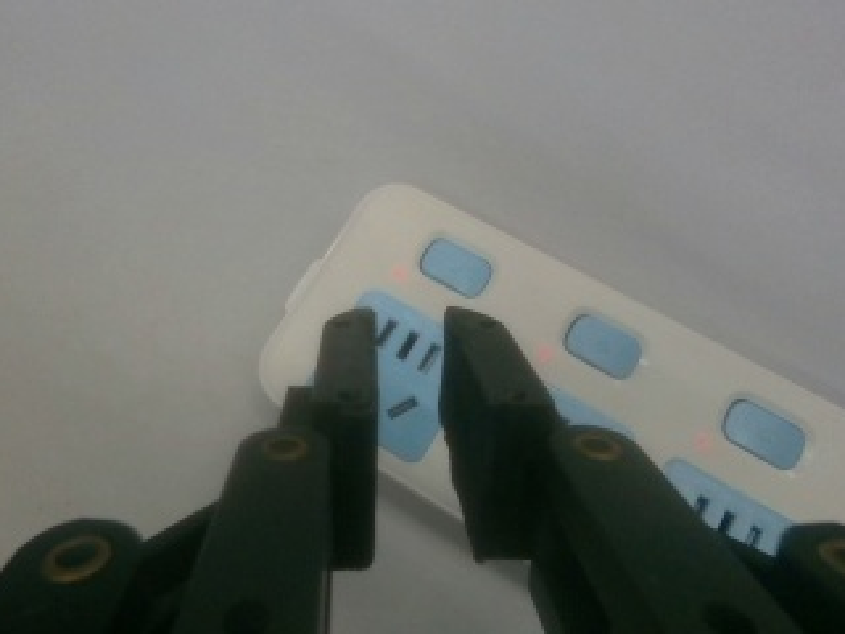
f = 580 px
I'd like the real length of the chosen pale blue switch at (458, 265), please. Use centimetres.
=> Around 1.9 cm
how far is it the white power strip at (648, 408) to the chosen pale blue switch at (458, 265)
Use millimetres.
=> Around 58 mm
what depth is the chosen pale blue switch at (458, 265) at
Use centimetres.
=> Around 15.2 cm
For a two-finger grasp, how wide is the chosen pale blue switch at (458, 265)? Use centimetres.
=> Around 1.2 cm
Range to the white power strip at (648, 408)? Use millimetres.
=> Around 140 mm
